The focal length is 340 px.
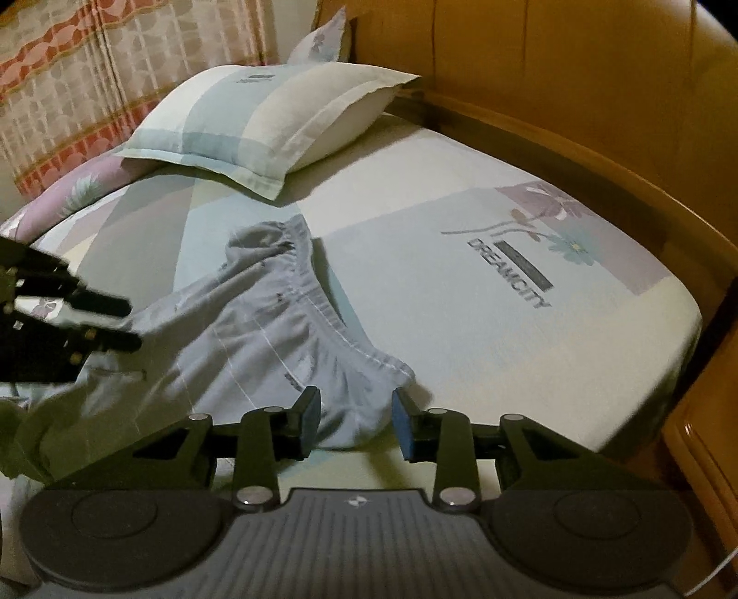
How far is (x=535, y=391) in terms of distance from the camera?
0.202m

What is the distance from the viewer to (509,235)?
31.4 cm

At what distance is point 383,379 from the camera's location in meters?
0.203

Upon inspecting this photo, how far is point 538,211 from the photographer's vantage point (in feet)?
1.136

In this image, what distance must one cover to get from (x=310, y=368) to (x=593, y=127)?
0.416m

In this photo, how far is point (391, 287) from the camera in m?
0.289

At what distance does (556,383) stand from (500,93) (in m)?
0.458

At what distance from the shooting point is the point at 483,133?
0.489m

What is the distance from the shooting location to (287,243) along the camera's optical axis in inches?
13.37

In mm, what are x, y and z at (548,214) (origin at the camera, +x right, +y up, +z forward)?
(218, 116, 337)

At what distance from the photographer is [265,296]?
0.959 ft

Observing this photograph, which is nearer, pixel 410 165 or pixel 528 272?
pixel 528 272

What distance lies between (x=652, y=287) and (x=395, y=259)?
0.262 m

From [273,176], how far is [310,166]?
0.120 m

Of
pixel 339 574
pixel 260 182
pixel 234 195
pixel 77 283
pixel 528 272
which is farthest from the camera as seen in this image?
pixel 234 195

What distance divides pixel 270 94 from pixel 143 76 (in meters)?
2.137

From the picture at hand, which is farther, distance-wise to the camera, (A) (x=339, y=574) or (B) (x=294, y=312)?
(B) (x=294, y=312)

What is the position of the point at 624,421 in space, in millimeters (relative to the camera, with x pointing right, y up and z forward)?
(186, -73, 177)

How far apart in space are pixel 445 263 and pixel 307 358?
15.0 cm

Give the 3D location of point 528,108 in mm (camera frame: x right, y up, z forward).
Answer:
(245, 298, 380)

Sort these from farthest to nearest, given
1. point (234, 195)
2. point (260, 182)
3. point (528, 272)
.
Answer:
1. point (234, 195)
2. point (260, 182)
3. point (528, 272)

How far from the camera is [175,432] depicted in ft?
0.257
